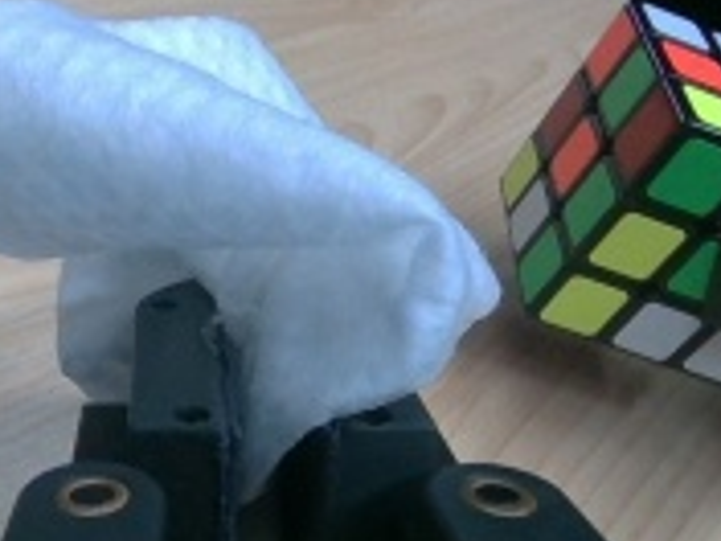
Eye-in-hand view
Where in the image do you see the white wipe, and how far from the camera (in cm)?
column 194, row 186, 9.2 centimetres
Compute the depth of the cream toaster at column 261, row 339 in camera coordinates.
The camera can't see the cream toaster from here.
